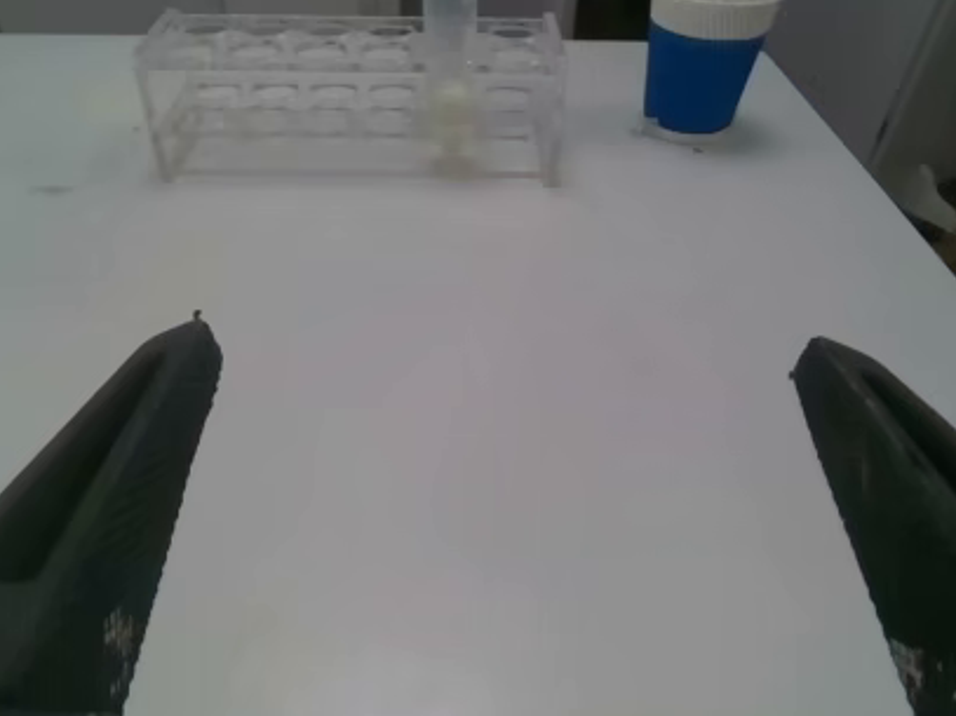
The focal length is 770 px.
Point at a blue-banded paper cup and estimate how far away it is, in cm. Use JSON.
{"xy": [717, 3], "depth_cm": 43.2}
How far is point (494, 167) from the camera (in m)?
0.461
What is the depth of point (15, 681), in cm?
6.3
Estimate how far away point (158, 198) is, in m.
0.437
